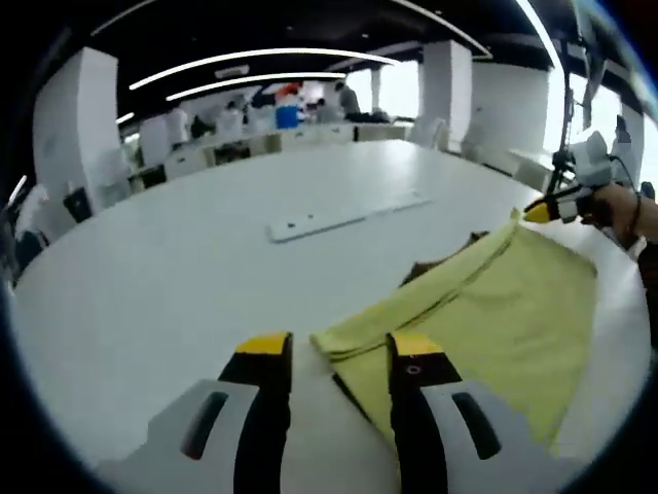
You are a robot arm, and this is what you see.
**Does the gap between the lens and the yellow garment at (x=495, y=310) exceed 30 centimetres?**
nope

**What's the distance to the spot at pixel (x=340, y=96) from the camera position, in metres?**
4.050 metres

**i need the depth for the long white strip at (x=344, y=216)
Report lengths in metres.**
0.307 metres

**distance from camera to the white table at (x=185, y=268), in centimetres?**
21.9 centimetres

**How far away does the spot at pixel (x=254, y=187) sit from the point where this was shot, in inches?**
17.1 inches

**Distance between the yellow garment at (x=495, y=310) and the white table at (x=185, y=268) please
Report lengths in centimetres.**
33.4 centimetres

